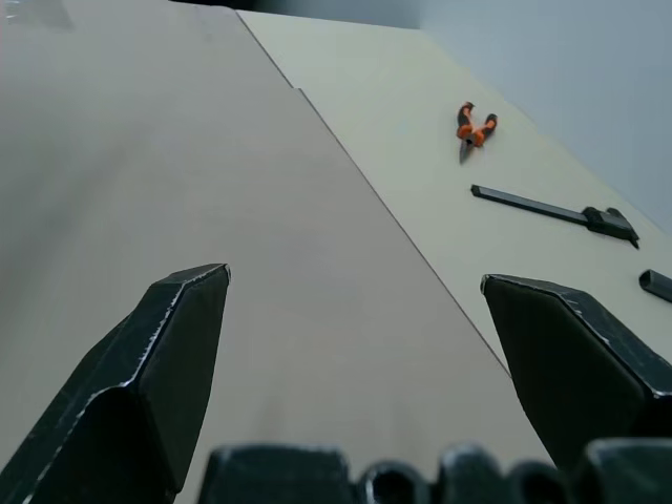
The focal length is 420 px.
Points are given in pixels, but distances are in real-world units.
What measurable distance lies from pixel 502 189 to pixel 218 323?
19.11 inches

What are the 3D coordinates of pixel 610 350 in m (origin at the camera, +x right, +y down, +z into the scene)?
(0.043, 0.016, 0.063)

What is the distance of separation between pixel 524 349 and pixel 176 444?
6.8 centimetres

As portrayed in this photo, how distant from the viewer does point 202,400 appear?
8.1cm

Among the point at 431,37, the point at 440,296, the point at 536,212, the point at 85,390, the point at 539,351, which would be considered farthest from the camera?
the point at 431,37

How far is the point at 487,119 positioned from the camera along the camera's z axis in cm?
63.1

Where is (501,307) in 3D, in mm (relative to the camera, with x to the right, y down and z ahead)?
(39, 14, 95)

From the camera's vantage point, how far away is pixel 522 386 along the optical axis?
0.280 feet

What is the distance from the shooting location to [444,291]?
347 mm

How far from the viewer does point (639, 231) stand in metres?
0.526

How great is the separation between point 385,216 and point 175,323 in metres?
0.352

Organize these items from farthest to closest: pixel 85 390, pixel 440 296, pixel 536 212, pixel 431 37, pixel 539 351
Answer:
pixel 431 37 > pixel 536 212 > pixel 440 296 > pixel 539 351 > pixel 85 390

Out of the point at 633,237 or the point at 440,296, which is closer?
the point at 440,296

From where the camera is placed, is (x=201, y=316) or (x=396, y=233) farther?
(x=396, y=233)

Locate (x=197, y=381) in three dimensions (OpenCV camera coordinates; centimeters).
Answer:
(-2.5, 2.5, 7.7)

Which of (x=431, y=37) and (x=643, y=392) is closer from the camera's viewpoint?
(x=643, y=392)

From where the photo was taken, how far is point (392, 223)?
403 mm

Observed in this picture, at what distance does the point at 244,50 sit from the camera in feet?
2.066

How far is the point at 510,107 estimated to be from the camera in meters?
0.692

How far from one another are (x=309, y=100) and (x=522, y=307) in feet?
1.702

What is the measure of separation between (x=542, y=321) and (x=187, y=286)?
0.067 m

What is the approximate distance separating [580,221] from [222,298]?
20.44 inches

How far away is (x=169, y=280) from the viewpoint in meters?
0.080
